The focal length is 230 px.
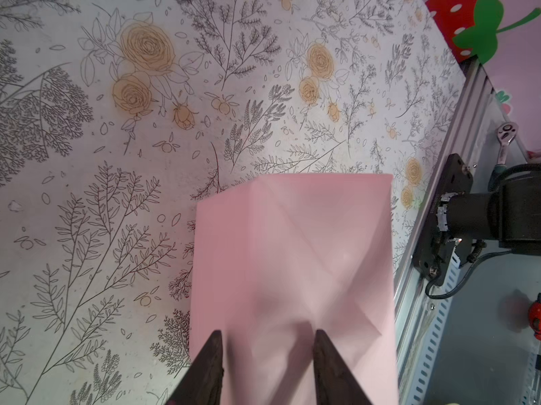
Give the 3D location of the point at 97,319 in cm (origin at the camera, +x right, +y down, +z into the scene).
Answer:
(-12.8, 8.0, 16.3)

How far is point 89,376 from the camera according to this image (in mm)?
159

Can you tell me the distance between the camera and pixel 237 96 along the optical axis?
22.5 cm

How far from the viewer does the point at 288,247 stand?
0.289 feet

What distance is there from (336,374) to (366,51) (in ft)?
1.174

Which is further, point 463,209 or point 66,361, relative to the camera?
point 463,209

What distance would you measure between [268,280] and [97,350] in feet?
0.545

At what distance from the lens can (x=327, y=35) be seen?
0.282m

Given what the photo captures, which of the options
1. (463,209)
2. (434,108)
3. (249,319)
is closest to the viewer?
(249,319)

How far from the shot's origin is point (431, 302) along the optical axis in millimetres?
337

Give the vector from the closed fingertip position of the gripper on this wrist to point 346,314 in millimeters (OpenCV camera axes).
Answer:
(34, -9, 6)

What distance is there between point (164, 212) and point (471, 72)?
582 millimetres

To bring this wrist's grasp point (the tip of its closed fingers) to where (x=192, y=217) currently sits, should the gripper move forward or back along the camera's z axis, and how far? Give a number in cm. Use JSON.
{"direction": "forward", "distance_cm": 10.7}

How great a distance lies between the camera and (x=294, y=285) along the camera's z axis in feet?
0.287

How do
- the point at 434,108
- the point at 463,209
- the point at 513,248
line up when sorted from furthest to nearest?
the point at 434,108 → the point at 463,209 → the point at 513,248

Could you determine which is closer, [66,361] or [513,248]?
[66,361]

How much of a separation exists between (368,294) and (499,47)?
582 mm

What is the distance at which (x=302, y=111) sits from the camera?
259mm

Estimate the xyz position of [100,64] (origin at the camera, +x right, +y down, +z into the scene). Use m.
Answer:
(-0.129, -0.098, 0.176)

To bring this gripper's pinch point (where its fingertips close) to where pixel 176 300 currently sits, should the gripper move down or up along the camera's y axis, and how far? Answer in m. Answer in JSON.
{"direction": "down", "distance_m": 0.022}

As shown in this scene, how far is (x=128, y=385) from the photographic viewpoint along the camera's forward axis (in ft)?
0.553

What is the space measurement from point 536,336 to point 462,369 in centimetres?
27.7

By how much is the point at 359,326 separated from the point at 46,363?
0.205 meters

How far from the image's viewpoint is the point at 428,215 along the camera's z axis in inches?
13.60

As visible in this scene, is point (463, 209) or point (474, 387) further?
point (474, 387)

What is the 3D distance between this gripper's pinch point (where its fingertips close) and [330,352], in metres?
0.028

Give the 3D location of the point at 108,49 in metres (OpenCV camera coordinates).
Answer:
(-0.125, -0.111, 0.179)
